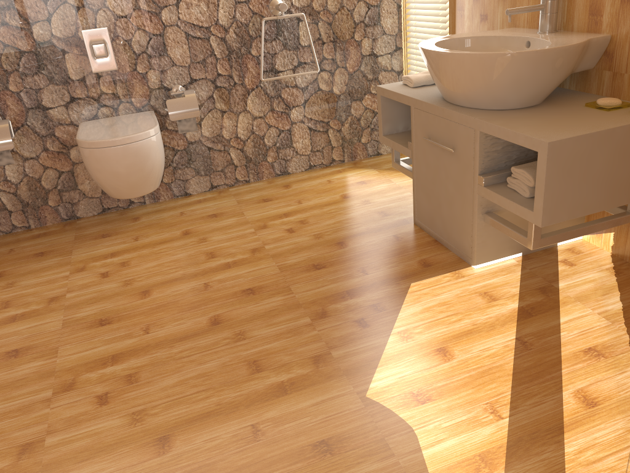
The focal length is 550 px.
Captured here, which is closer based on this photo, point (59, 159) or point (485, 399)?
point (485, 399)

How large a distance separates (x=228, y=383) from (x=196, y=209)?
147 centimetres

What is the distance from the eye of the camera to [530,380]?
1496 mm

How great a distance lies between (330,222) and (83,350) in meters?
1.21

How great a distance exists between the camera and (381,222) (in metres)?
2.53

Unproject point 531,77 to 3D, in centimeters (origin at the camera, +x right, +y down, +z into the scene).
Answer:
(71, -52, 178)

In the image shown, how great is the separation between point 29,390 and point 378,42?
2462 mm

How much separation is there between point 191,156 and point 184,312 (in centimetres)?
125

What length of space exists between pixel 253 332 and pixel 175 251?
0.80m

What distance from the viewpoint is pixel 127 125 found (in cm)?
257

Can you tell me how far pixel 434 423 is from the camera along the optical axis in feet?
4.57

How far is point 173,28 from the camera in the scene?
8.96 feet

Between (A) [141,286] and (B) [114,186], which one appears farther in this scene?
(B) [114,186]

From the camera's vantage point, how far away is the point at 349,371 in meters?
1.61

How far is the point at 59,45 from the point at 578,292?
249 centimetres

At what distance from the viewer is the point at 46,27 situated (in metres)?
2.55

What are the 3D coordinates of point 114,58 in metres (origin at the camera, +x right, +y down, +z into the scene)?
(-0.98, -0.88, 2.68)

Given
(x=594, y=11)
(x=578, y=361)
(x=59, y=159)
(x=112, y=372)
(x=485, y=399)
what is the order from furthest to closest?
(x=59, y=159), (x=594, y=11), (x=112, y=372), (x=578, y=361), (x=485, y=399)

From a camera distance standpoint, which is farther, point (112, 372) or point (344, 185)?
point (344, 185)

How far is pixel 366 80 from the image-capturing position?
317 cm

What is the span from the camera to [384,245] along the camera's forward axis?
2.31 meters

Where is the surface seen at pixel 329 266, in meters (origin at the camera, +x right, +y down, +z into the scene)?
(0.06, 0.12, 2.20)

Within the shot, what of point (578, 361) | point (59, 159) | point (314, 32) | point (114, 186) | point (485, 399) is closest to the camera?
point (485, 399)
